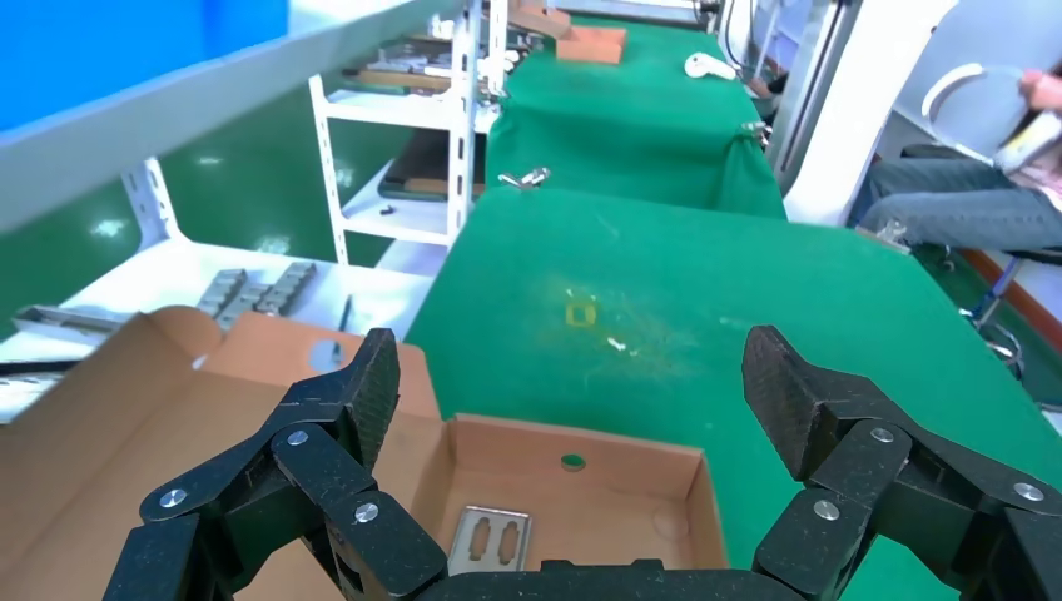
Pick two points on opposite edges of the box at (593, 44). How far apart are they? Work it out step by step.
Real span ≈ 17.9 cm
Opposite edges: (556, 43), (622, 46)
Span in the image = √((622 − 556)² + (46 − 43)²) = 66 px
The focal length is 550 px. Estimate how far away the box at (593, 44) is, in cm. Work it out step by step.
Distance from the camera = focal length × real span / span in the image = 550 × 17.9 / 66 = 149.2 cm
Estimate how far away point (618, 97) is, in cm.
123.6
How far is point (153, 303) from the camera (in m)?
0.72
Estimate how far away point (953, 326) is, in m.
0.60
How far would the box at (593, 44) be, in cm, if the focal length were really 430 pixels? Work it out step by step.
Distance from the camera = focal length × real span / span in the image = 430 × 17.9 / 66 = 116.6 cm
